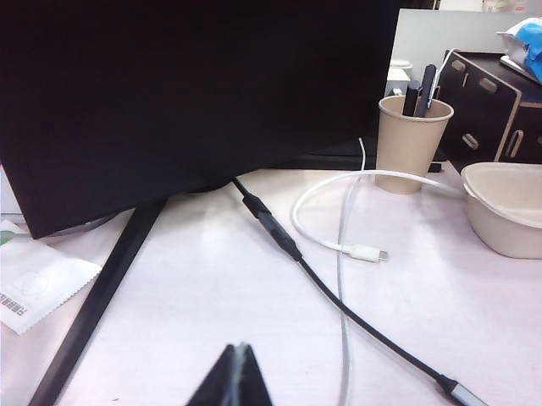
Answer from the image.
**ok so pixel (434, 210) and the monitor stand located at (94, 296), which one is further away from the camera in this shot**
pixel (434, 210)

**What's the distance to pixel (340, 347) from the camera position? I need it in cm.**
I'd estimate 26.3 centimeters.

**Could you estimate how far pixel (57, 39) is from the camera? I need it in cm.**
Roughly 23.3 centimeters from the viewpoint.

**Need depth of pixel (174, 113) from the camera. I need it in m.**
Roughly 0.300 meters from the viewpoint.

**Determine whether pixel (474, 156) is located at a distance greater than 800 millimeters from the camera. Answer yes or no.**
No

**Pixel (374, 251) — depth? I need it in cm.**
Estimated at 33.5 centimeters.

